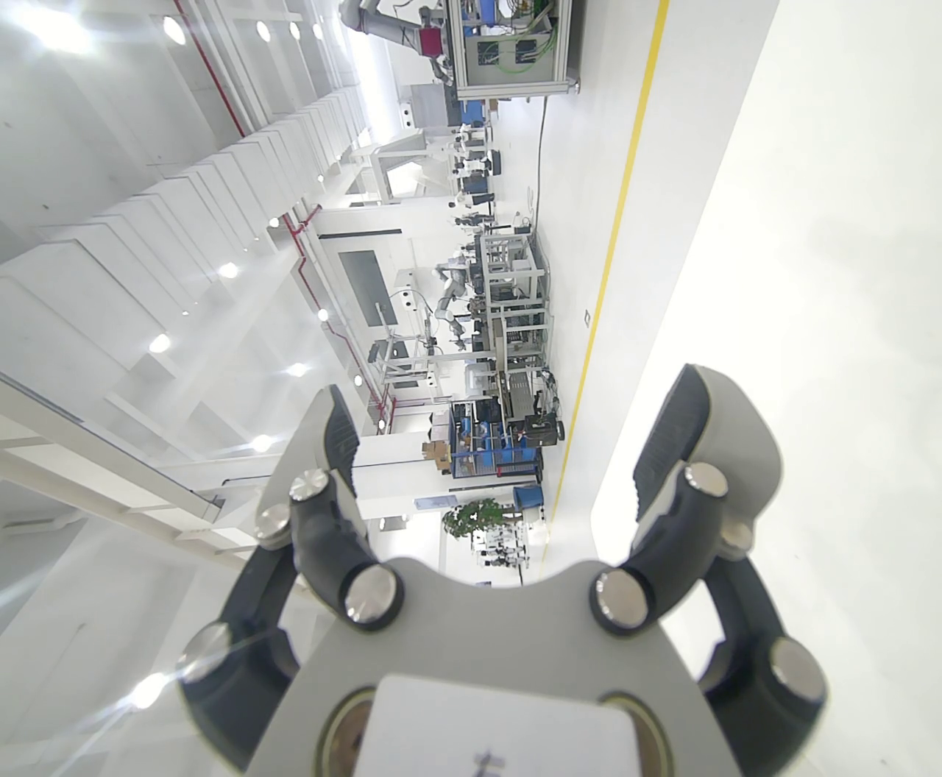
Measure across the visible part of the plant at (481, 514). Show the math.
True size ≈ 111.8 cm
Opposite edges: (443, 527), (502, 507)
Size in pixels = √((502 - 443)² + (527 - 507)²) = 62 px
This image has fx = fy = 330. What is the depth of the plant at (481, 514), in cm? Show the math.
Depth = focal length × true size / size in pixels = 330 × 111.8 / 62 = 595.1 cm
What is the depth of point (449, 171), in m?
6.218
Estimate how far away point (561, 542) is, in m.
4.469
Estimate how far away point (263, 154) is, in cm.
433.0
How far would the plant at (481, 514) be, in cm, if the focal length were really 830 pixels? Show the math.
Depth = focal length × true size / size in pixels = 830 × 111.8 / 62 = 1496.7 cm
